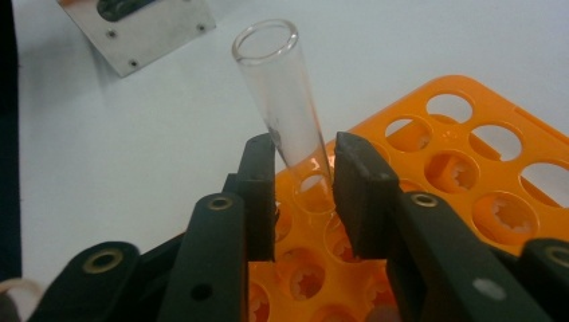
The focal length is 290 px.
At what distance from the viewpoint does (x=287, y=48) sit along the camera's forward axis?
0.066 m

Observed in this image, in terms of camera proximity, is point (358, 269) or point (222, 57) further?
point (222, 57)

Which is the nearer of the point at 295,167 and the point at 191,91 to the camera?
the point at 295,167

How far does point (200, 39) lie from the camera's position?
27.6 cm

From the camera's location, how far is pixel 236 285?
4.9 centimetres

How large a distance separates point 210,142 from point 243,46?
0.471 feet

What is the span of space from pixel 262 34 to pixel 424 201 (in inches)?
2.28

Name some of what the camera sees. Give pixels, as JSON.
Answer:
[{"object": "clear test tube", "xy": [286, 101]}]

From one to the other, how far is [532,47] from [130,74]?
1.038 ft

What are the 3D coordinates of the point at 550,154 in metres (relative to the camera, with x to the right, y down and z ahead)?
(0.097, -0.002, 0.106)

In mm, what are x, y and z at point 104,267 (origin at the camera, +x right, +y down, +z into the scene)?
(-35, 21, 57)

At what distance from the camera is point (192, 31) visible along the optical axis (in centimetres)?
27.1

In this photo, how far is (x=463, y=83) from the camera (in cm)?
13.0

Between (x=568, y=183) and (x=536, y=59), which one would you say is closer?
(x=568, y=183)

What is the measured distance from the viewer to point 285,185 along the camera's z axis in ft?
0.398

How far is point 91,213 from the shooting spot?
7.69 inches

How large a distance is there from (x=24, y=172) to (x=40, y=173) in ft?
0.053

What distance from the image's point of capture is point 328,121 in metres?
0.196
